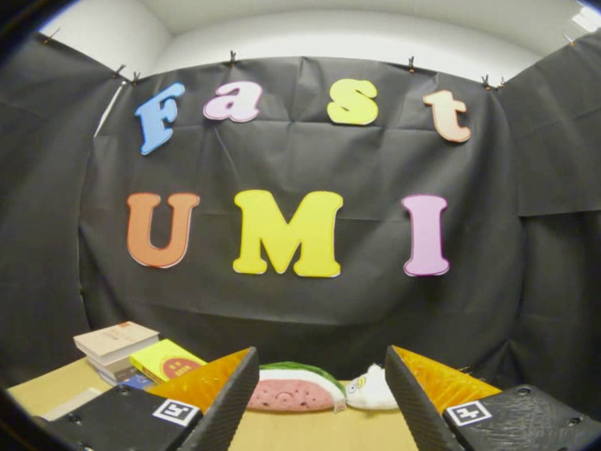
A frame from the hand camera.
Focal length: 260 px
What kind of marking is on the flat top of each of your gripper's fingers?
A black-and-white square marker
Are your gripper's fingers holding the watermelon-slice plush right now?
No, the plush is resting on the table beyond the fingers.
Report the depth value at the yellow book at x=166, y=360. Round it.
21 inches.
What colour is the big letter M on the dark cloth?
The letter M is yellow.
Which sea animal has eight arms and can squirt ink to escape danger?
An octopus
